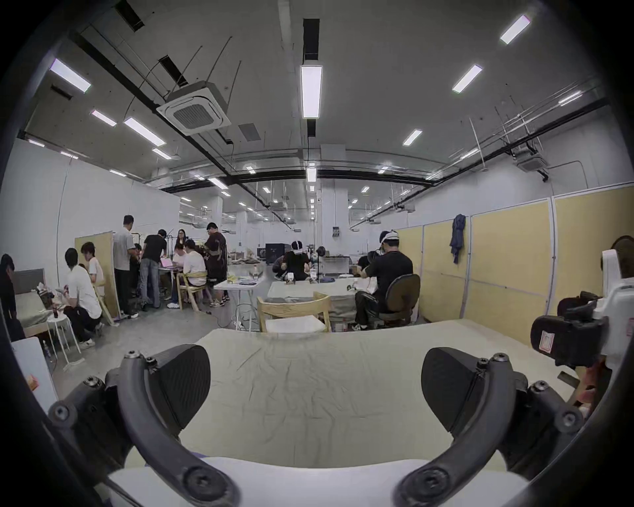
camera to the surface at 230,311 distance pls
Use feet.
9.7ft
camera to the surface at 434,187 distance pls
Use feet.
23.2ft
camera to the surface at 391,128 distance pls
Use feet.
17.2ft
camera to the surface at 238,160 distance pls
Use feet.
20.3ft
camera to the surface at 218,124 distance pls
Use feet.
8.4ft
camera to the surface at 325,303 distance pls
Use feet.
4.3ft
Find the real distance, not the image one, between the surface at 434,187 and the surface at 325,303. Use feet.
27.7ft
